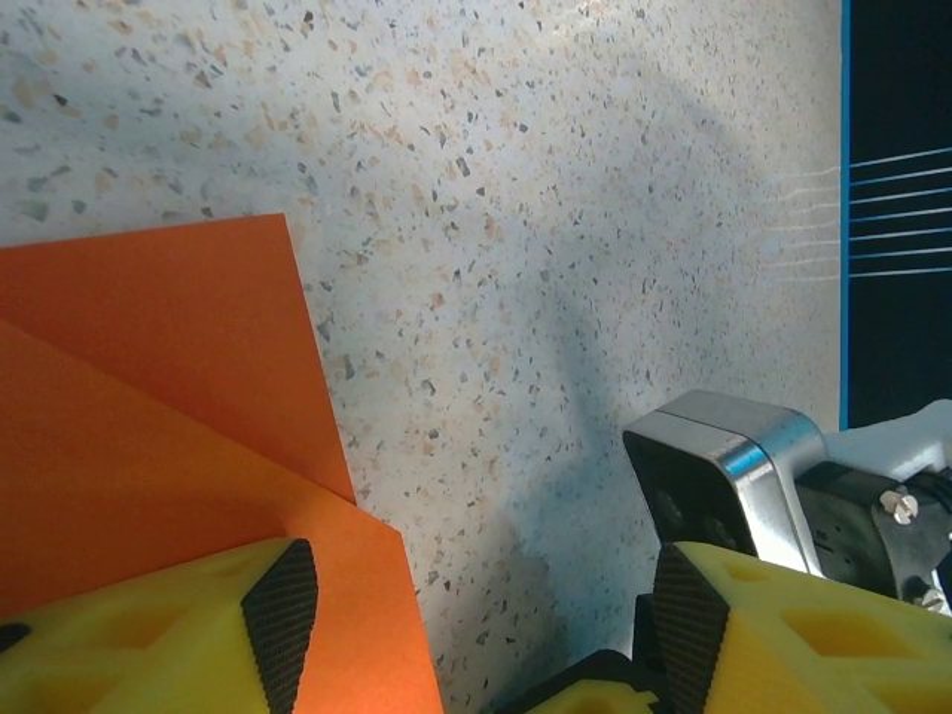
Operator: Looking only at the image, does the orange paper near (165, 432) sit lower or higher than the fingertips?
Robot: higher
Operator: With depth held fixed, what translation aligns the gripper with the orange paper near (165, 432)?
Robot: left 1.7 inches, then up 1.1 inches
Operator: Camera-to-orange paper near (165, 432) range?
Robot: ~3.1 inches
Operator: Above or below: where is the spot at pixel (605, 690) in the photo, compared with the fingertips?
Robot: below
